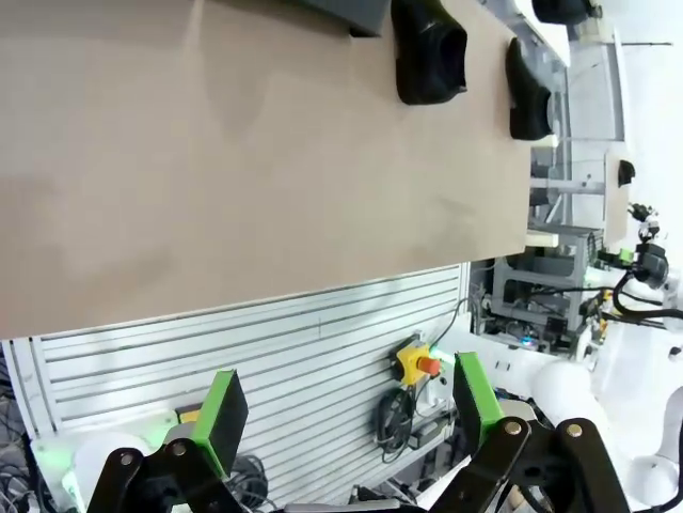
<question>Tell me the distance from the camera to the slatted panel seen at <268, 354>.</question>
<answer>The camera is 25.3 inches from the slatted panel seen at <268, 354>.</answer>
<question>quick q: the spot at pixel <233, 426> under 3.4 inches from the cam?</question>
<answer>no</answer>
<question>Determine the distance from the slatted panel seen at <268, 354> to the spot at pixel <143, 481>.</question>
<answer>Best guess: 22.5 inches.</answer>
<question>How much extra distance from the camera does the spot at pixel <506, 248> have compared with the spot at pixel <143, 481>?</question>
<answer>Roughly 32.2 inches farther from the camera.</answer>
<question>Is the spot at pixel <506, 109> less than 70 inches out from the lens?</question>
<answer>yes</answer>
